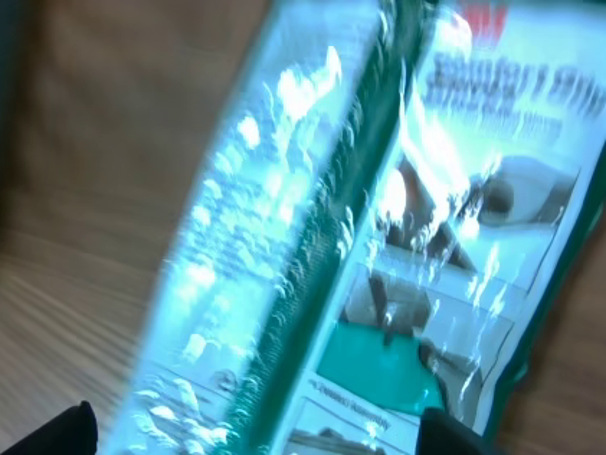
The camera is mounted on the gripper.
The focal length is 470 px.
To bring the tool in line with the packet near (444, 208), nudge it right.
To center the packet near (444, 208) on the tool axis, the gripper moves 5.8 centimeters right and 2.5 centimeters up.
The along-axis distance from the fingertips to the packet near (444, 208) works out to 6.6 centimeters.
